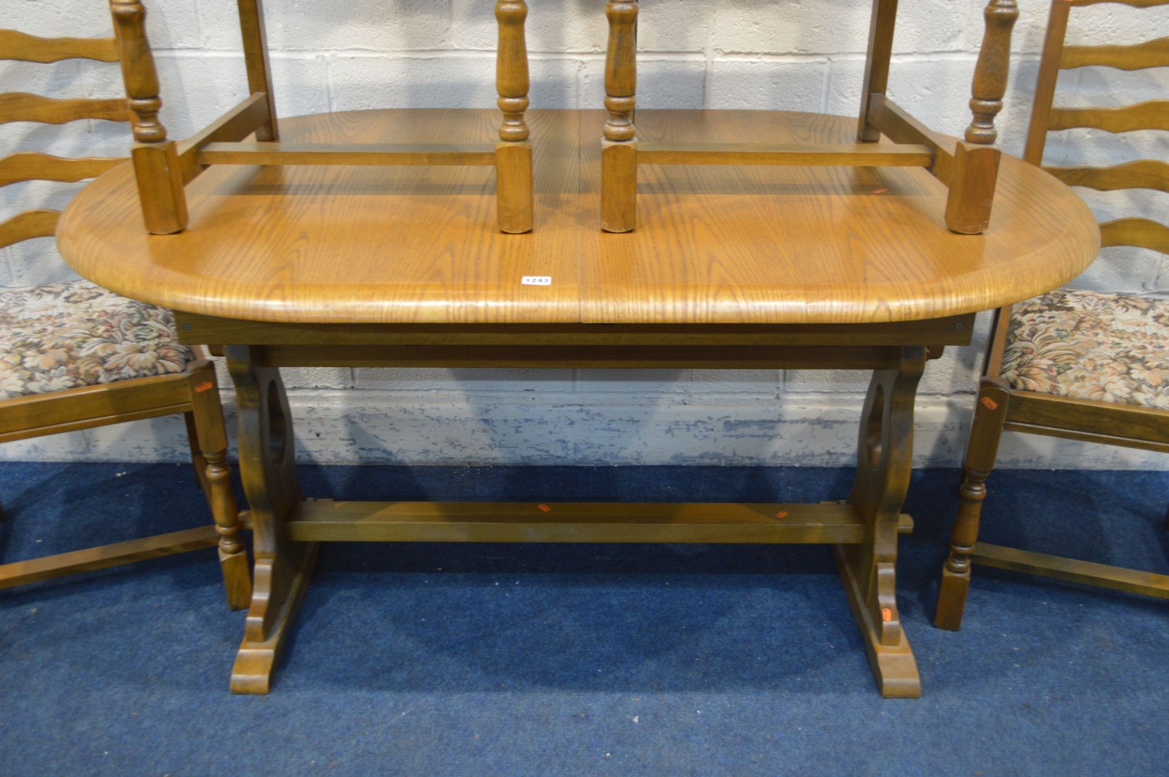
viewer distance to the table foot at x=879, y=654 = 2.21 meters
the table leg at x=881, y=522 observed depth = 2.25 meters
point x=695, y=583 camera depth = 2.44 meters
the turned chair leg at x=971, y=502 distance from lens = 2.25 meters
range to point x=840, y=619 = 2.35 meters
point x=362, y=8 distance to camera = 2.43 meters
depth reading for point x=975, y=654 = 2.28 meters
